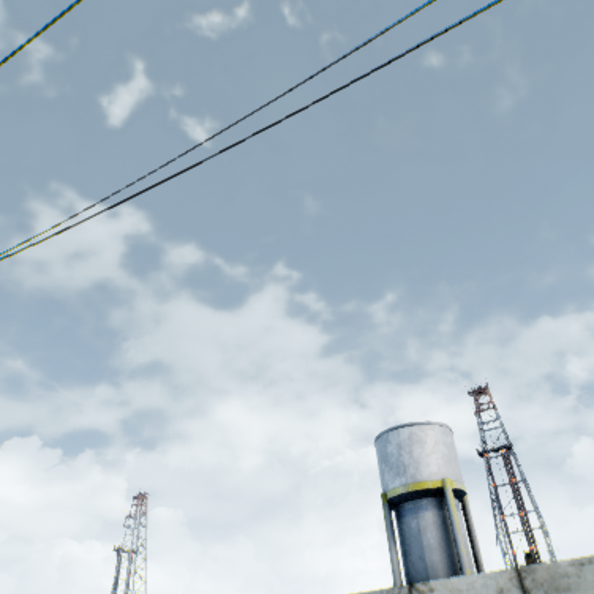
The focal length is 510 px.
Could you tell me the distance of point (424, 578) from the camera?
70.7 ft

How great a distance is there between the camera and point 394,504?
2421cm

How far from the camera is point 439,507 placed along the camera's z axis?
75.4ft

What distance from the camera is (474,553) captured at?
76.6 feet

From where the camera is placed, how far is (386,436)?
25.5 meters

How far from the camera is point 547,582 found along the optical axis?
16.4ft

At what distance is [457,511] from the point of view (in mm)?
23332

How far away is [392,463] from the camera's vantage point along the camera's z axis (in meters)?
24.5

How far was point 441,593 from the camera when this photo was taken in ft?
17.9
